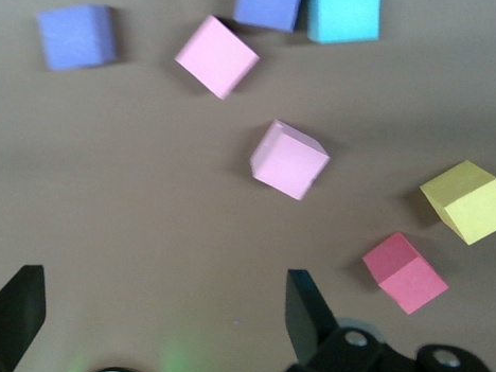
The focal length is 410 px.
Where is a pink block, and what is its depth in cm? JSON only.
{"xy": [213, 55], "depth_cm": 43.0}
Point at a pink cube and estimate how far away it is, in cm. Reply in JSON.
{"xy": [399, 268], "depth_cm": 49.2}
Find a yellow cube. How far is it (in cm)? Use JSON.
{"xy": [470, 199], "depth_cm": 45.9}
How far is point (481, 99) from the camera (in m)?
0.482
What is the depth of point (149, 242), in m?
0.569
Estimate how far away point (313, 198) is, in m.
0.534
